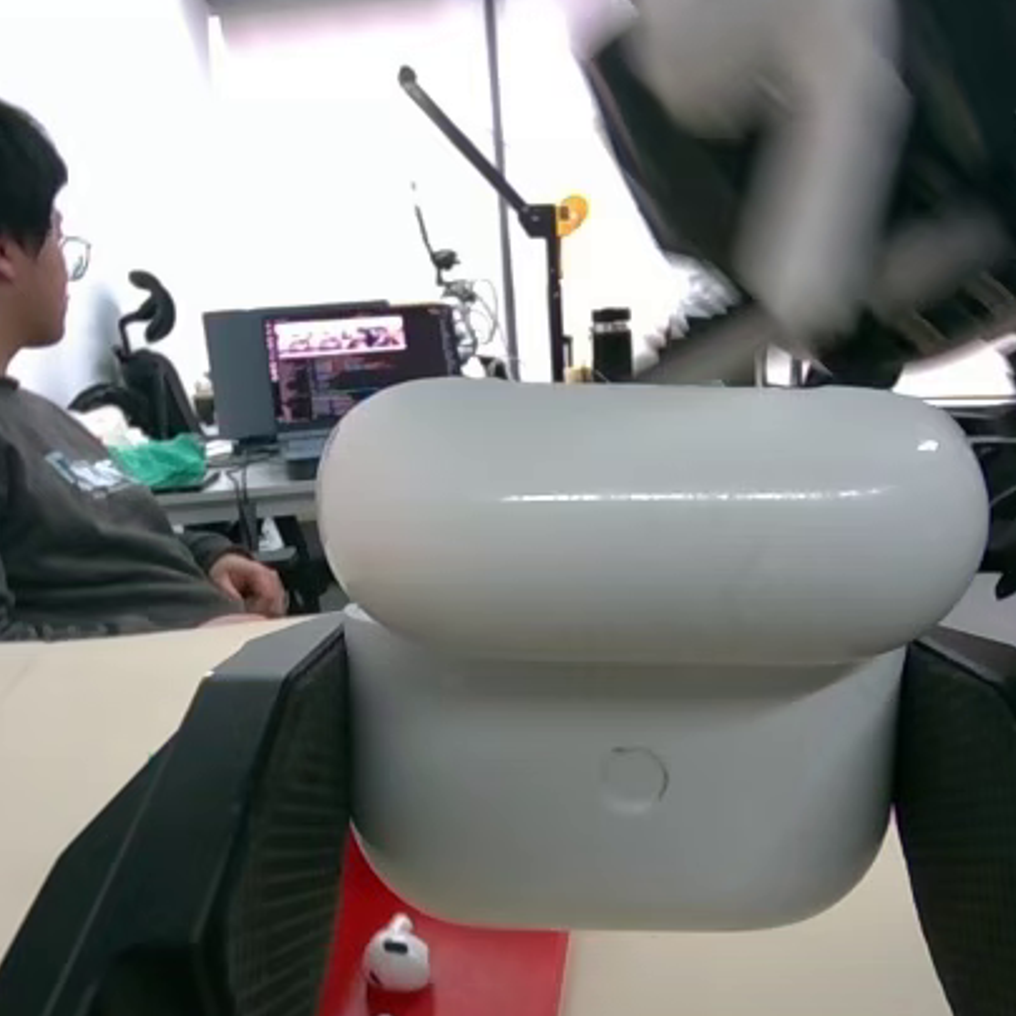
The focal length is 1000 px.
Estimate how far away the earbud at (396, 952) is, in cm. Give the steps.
Physical size: about 2.2 cm
Opposite edges: (396, 919), (396, 992)
Size in the image = 992 - 919 = 73 px
Distance = focal length * physical size / size in the image = 1000 * 2.2 / 73 = 30.1 cm
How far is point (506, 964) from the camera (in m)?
0.325
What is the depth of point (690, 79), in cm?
14.4
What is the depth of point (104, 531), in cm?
97.5
